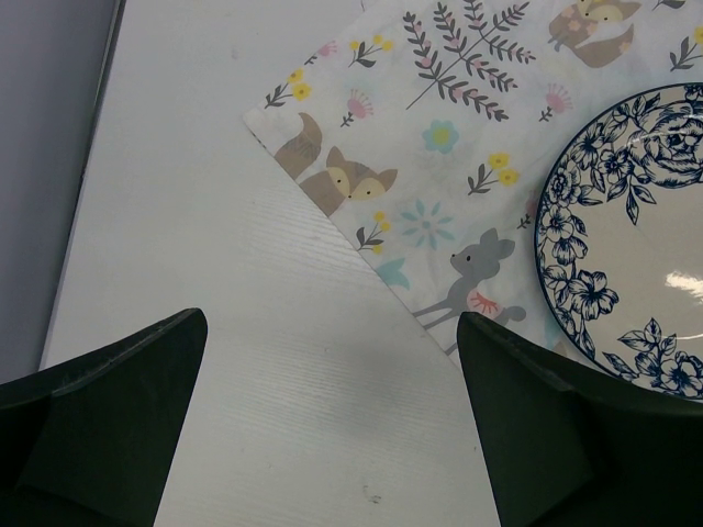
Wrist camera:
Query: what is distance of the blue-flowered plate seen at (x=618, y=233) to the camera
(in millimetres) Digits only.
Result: 306
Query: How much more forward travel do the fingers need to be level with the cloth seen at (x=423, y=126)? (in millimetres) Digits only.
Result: 208
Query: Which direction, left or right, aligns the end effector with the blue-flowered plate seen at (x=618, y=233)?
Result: right
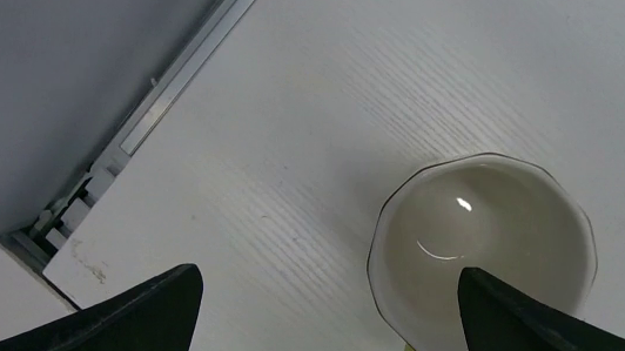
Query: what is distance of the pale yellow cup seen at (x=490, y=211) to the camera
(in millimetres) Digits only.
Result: 261
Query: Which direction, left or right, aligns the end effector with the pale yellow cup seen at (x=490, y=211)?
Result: right
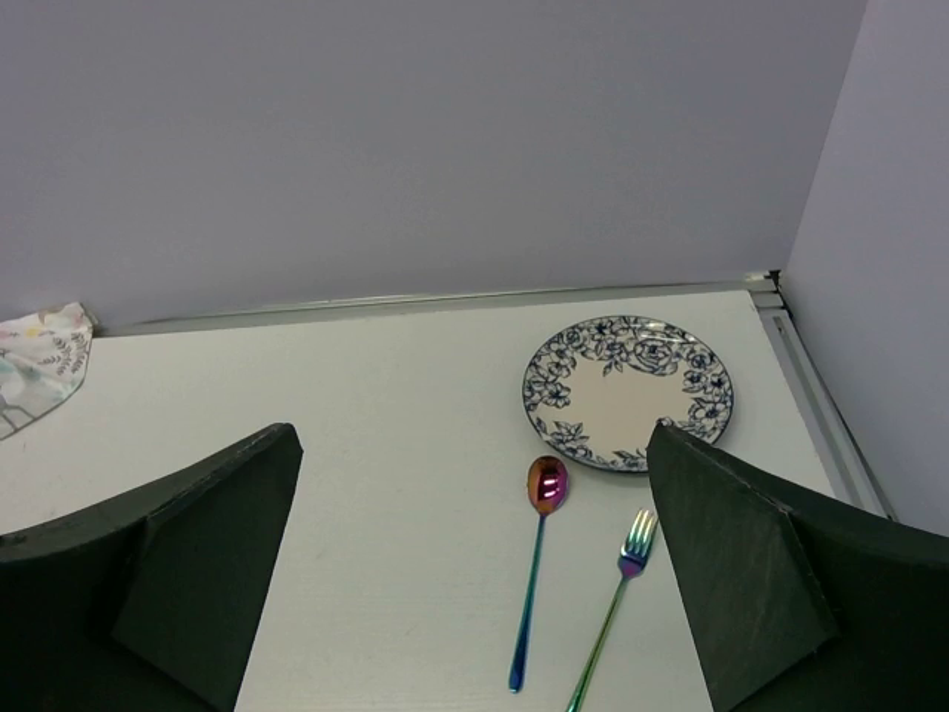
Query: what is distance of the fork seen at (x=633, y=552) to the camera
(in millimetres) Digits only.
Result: 511
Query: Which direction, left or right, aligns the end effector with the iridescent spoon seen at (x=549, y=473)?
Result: right
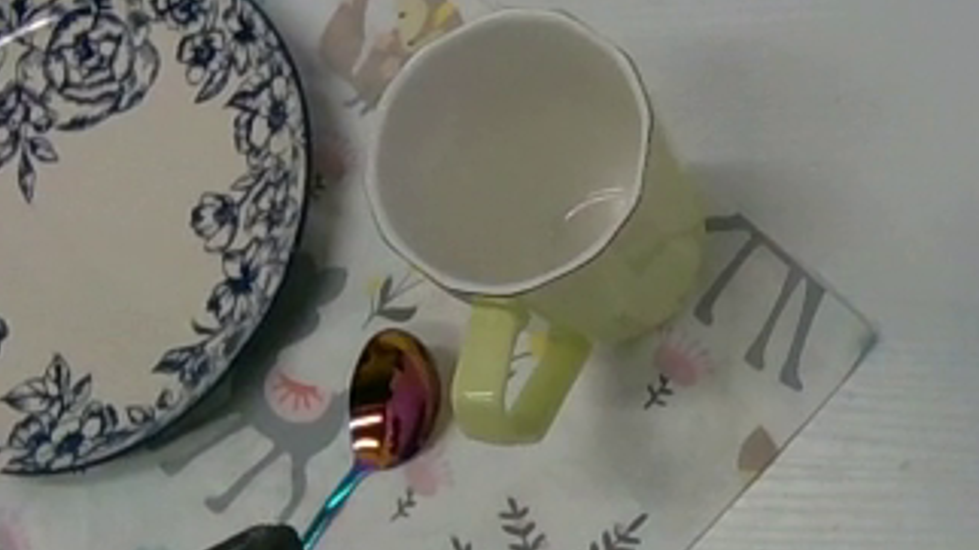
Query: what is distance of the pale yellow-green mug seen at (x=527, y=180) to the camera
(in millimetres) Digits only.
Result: 373
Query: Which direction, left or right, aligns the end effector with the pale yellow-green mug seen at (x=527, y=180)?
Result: left
